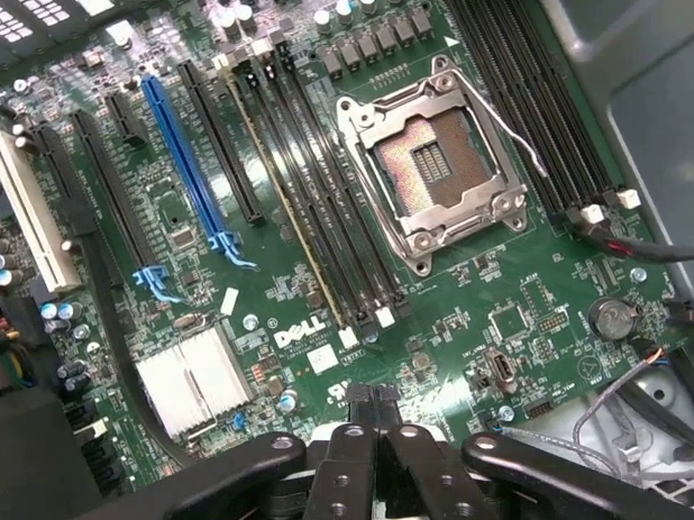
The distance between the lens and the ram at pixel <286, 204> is 8.7 inches.
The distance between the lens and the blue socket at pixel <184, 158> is 8.9 inches.
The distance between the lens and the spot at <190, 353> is 8.6 inches.
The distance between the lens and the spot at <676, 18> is 6.8 inches.
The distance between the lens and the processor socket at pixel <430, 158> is 9.1 inches.
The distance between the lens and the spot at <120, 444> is 9.0 inches.
